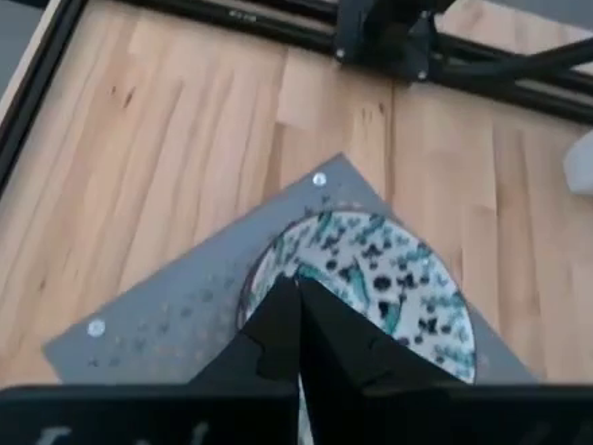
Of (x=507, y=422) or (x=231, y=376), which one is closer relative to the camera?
(x=507, y=422)

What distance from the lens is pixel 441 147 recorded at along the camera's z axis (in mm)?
547

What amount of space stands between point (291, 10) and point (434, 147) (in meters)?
0.250

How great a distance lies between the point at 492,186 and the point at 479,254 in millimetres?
94

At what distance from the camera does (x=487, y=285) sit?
49.0 centimetres

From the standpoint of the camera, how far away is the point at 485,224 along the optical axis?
52.1cm

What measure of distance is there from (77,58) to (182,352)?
38.4 centimetres

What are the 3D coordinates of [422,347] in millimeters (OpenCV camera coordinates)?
(66, 66, 237)

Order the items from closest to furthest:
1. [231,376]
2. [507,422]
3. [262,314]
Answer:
1. [507,422]
2. [231,376]
3. [262,314]

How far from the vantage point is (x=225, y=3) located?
53.7 centimetres

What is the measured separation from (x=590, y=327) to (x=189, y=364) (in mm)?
467

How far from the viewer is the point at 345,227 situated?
0.230m

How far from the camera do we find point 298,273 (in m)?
0.237

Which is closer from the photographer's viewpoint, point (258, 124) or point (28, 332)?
point (28, 332)

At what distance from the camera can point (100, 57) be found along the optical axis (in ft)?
1.550

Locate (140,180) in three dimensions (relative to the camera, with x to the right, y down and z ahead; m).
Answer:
(-0.159, -0.043, 0.432)

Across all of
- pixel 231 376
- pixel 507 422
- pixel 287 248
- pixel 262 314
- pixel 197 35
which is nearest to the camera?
pixel 507 422

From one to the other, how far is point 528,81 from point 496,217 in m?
0.225

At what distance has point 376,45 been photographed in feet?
1.772

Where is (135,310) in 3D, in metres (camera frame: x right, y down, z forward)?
(-0.093, 0.051, 0.244)

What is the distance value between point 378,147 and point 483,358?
29.2cm

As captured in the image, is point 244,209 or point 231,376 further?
point 244,209

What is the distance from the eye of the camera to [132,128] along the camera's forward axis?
45.0 centimetres
